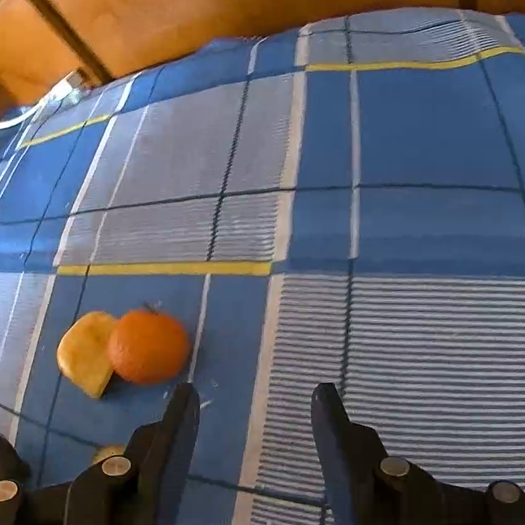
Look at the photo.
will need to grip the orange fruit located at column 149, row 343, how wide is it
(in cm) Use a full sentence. The physical width of the orange fruit located at column 149, row 343 comes out to 3.8 centimetres.
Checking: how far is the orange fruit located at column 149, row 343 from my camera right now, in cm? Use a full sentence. The distance from the camera to the orange fruit located at column 149, row 343 is 16.8 centimetres.
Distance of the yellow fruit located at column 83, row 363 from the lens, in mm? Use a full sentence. Looking through the camera, the yellow fruit located at column 83, row 363 is about 185 millimetres away.
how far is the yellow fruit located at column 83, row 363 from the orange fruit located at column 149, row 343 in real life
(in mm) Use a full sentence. From the orange fruit located at column 149, row 343 to the yellow fruit located at column 83, row 363 it is 48 millimetres.
